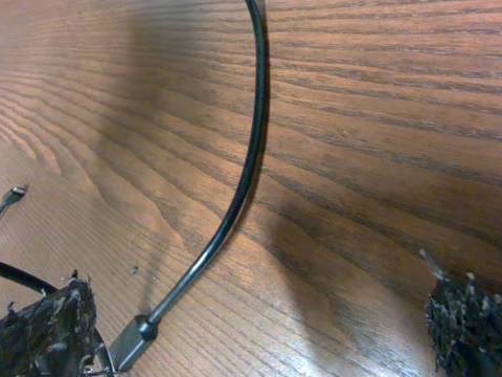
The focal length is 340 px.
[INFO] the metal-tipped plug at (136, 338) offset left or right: Left by 0.06 m
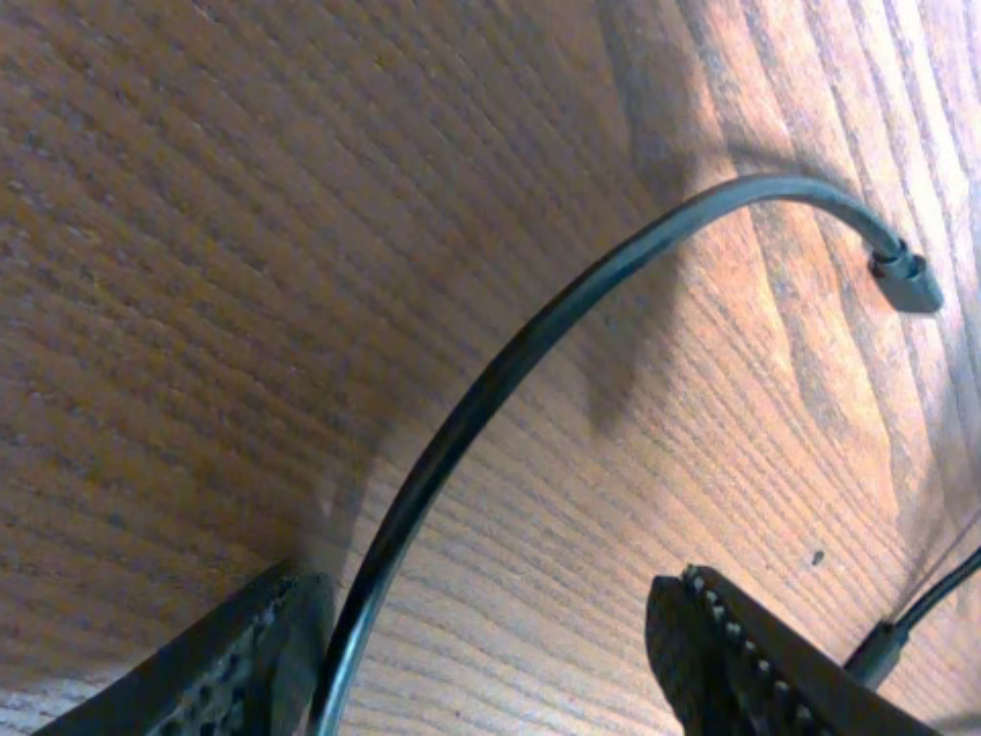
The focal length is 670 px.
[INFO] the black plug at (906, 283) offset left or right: Right by 0.10 m
